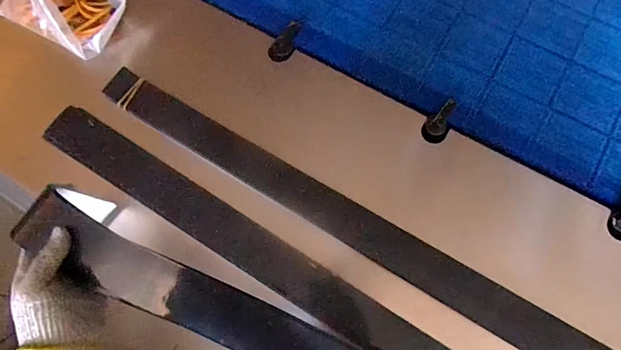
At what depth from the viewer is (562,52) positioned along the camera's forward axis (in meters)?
0.602

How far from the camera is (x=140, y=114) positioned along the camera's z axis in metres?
0.582

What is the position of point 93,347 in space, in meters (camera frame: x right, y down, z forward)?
(-0.204, 0.161, 0.340)

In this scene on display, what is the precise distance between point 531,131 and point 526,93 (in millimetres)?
63

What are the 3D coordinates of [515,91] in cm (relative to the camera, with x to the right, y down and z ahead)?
(33.0, -13.5, 58.4)

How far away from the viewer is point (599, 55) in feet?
1.978

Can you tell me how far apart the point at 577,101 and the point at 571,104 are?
0.012 m

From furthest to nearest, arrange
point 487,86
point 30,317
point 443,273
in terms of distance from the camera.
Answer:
point 487,86
point 443,273
point 30,317

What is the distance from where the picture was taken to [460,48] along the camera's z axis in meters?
0.618

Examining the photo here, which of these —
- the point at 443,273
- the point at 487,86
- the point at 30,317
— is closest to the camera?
the point at 30,317

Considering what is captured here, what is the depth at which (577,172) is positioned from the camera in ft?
1.819

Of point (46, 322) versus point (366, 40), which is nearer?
point (46, 322)

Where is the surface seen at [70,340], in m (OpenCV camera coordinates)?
(-0.213, 0.147, 0.321)

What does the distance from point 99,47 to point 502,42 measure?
0.679 m

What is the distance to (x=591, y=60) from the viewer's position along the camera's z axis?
1.976 ft

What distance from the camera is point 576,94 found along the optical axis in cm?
58.5

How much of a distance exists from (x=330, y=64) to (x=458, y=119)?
22.6 centimetres

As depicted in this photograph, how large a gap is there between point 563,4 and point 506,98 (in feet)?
0.692

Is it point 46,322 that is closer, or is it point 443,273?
point 46,322

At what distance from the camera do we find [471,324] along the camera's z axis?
500 millimetres

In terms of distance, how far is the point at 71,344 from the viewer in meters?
0.322

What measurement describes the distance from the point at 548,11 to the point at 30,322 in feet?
2.702
